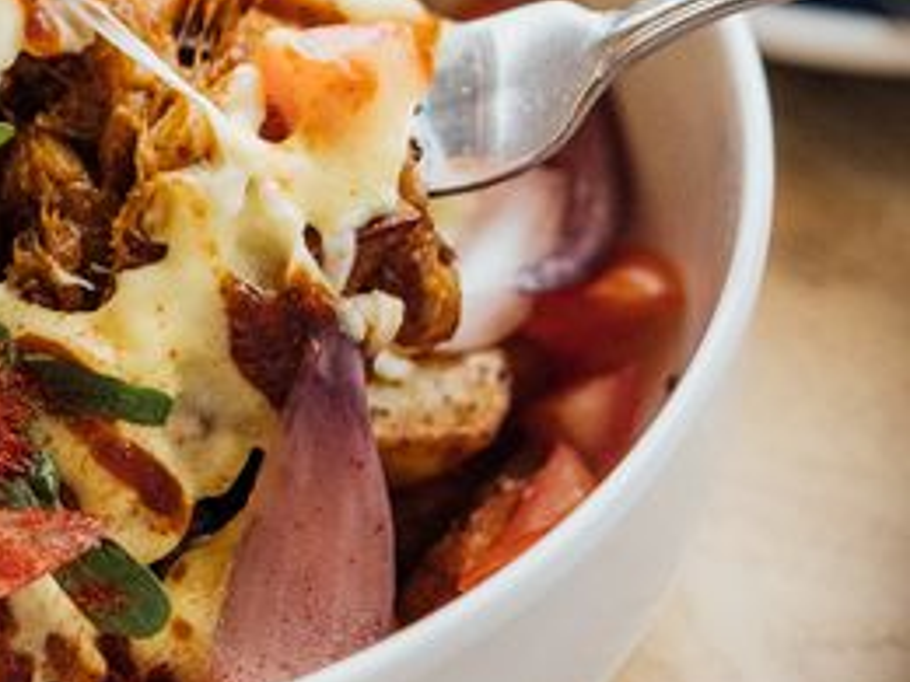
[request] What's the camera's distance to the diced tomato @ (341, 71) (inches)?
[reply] 17.6 inches
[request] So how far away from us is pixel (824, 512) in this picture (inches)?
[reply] 19.0 inches
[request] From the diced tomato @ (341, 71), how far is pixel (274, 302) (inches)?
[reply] 1.0 inches
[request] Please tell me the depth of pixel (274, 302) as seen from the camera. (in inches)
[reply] 17.2 inches
